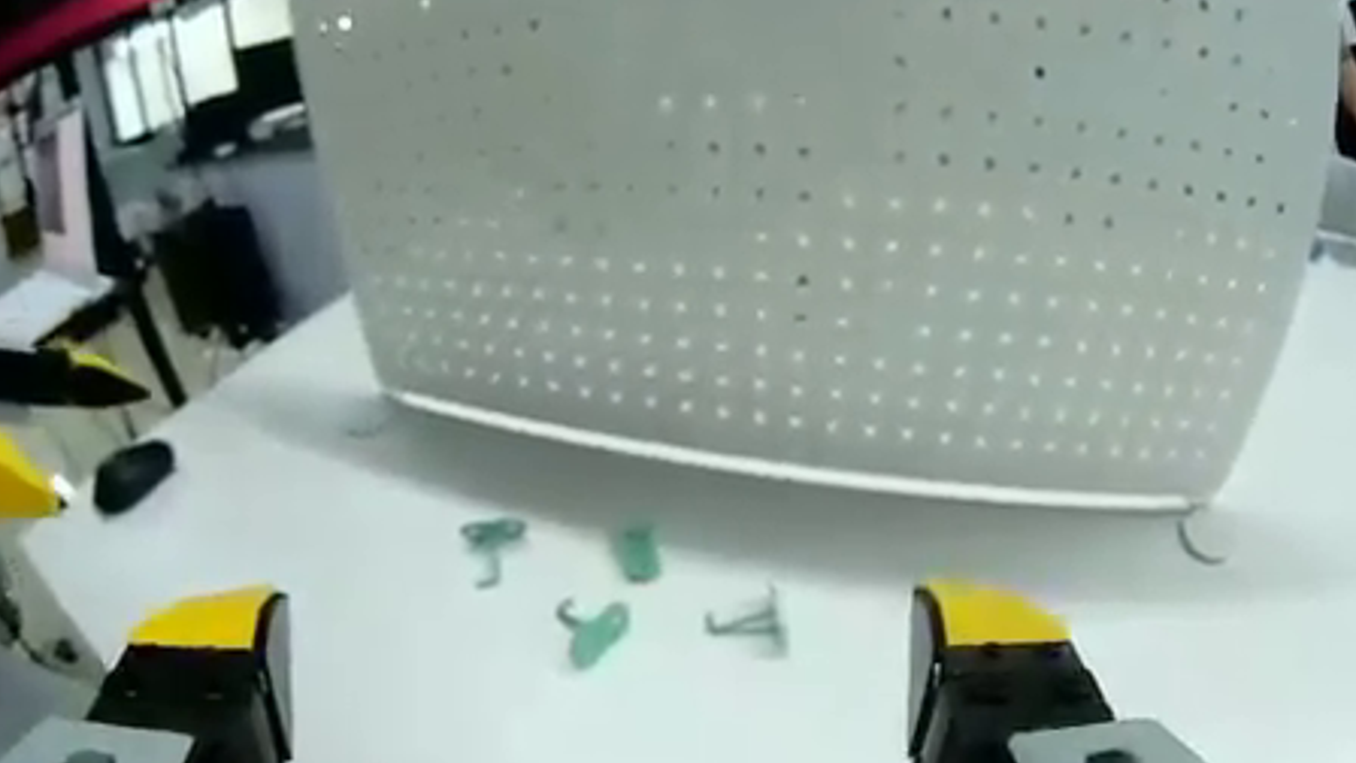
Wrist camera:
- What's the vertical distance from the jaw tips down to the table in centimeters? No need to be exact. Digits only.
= 21
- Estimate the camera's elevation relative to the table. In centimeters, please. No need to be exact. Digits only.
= 31
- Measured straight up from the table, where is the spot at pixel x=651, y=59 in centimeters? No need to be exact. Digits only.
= 28
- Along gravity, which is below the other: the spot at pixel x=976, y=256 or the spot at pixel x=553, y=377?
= spot at pixel x=553, y=377
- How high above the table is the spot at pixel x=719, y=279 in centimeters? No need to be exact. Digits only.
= 15
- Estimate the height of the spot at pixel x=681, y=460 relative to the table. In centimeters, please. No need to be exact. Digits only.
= 0
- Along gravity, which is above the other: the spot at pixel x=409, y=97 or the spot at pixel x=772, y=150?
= spot at pixel x=409, y=97
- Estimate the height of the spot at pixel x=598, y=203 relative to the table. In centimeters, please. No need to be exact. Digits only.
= 19
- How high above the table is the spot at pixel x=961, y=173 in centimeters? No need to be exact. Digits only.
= 22
